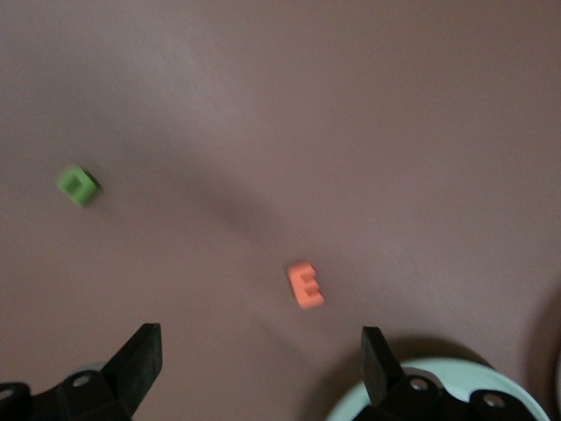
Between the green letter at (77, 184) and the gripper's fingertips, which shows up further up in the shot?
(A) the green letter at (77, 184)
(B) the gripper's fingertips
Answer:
A
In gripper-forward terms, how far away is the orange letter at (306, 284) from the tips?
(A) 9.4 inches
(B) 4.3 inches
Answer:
B
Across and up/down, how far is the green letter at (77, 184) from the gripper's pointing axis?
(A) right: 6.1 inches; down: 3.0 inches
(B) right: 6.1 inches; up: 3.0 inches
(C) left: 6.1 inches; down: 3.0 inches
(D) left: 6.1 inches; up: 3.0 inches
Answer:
D
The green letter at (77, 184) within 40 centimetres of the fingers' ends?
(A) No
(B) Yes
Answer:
B
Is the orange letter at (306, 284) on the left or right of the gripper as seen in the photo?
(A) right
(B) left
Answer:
A
